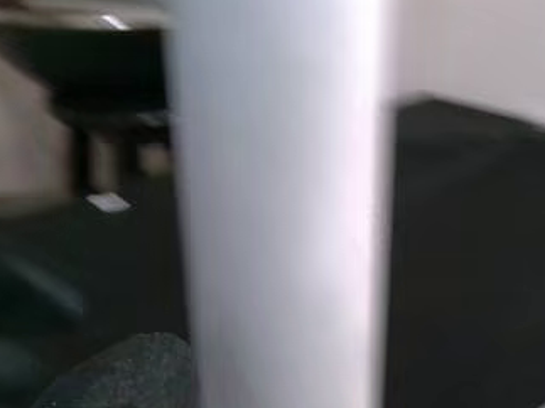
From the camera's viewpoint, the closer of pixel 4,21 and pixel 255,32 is pixel 255,32.
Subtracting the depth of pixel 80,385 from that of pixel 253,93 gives 0.034 metres.
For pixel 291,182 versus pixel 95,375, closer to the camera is pixel 95,375.
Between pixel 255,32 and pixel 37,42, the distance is 0.846 metres.
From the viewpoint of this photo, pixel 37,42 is 0.890 metres away.
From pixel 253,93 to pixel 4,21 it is 0.867 metres.
